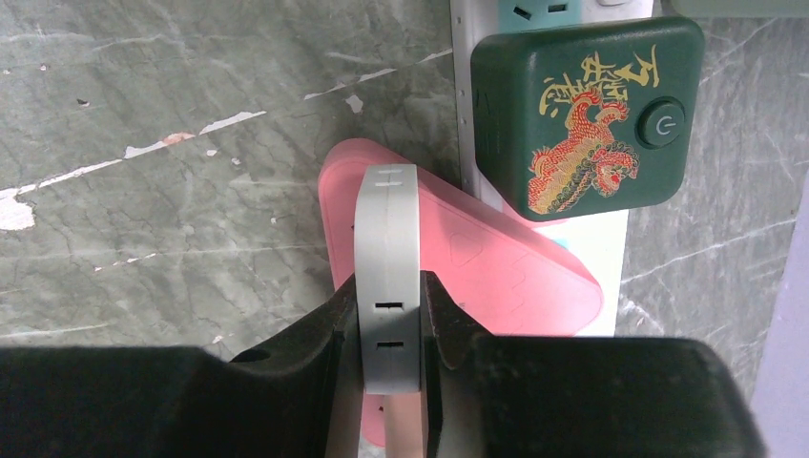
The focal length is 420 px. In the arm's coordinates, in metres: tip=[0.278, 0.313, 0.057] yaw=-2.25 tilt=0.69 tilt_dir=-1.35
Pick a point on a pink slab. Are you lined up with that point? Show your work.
Pink slab: at (515, 279)
Where the gripper would land if lowered vertically: (348, 231)
Error right in the image ≈ 0.053 m
Error up in the image ≈ -0.012 m
Image right, in the arm's axes = (cos(yaw), sin(yaw)) = (cos(-2.25), sin(-2.25)) = (-0.628, -0.778)
Image up, in the arm's axes = (-sin(yaw), cos(yaw)) = (0.778, -0.628)
Move = error right × image right + error up × image up = 0.053 × (-0.628, -0.778) + (-0.012) × (0.778, -0.628) = (-0.043, -0.034) m
New position = tip + move = (0.278, 0.313) + (-0.043, -0.034) = (0.235, 0.279) m
Distance to move = √((-0.043)² + (-0.034)²) = 0.055 m
Lined up (within 0.02 m)? 0.055 ≥ 0.02, so no
